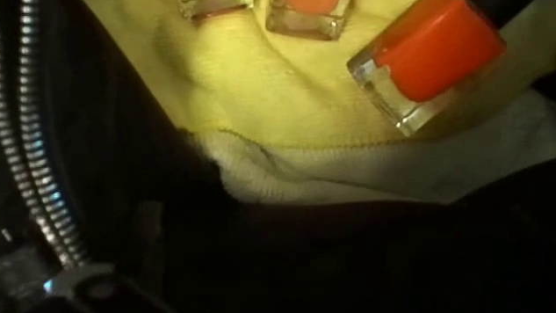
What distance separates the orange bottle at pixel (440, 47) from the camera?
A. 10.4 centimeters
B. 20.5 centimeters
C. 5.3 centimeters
B
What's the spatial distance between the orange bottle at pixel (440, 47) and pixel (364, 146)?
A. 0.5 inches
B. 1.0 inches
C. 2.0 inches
C
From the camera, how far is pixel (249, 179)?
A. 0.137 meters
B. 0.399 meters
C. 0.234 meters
C
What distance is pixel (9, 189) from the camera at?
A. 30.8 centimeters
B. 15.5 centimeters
B
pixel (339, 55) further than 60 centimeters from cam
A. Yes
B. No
B
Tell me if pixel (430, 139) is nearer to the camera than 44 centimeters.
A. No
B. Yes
B
